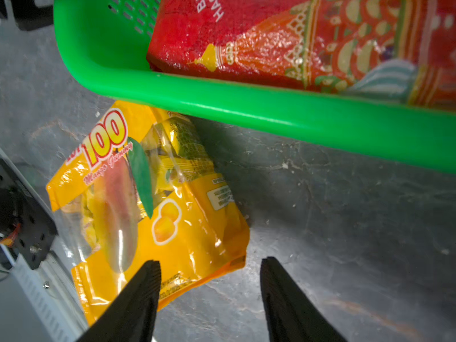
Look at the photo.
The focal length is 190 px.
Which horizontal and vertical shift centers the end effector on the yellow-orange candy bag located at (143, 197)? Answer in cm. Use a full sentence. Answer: In the wrist camera view, aligning the jaws with the yellow-orange candy bag located at (143, 197) takes a move of 5.2 cm left and 0.3 cm up.
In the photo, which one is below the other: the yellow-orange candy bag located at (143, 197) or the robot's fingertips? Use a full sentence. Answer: In the photo, the robot's fingertips are below the yellow-orange candy bag located at (143, 197).
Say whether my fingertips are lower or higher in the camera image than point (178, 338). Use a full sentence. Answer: The fingertips are higher in the camera image.
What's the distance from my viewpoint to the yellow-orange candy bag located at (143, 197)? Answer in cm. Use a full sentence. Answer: Seen from the camera, the yellow-orange candy bag located at (143, 197) lies at a depth of 14.6 cm.
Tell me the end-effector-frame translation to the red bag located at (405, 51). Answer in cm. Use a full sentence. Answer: In the end effector's own frame, reaching the red bag located at (405, 51) takes a move of 8.3 cm right, 9.2 cm up and 3.2 cm forward.
